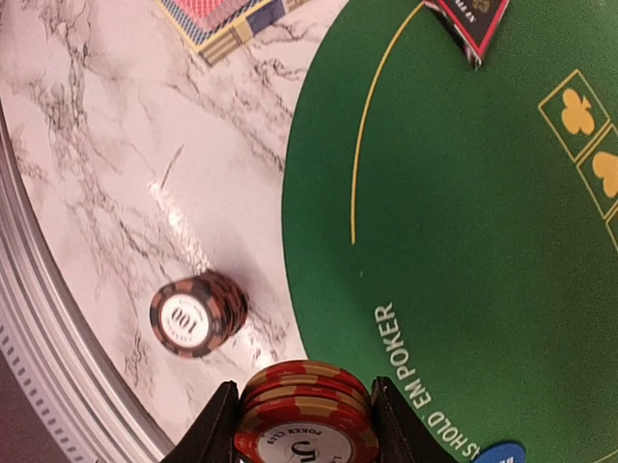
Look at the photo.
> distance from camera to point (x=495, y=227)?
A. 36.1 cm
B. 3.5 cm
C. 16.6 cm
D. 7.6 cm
C. 16.6 cm
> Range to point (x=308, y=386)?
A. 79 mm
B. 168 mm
A. 79 mm
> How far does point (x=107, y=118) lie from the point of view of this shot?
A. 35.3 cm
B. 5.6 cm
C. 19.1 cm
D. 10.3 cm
C. 19.1 cm
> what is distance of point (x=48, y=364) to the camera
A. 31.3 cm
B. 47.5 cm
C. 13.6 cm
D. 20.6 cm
D. 20.6 cm
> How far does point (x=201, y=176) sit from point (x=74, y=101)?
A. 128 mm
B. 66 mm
A. 128 mm
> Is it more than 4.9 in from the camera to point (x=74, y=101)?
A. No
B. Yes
B. Yes
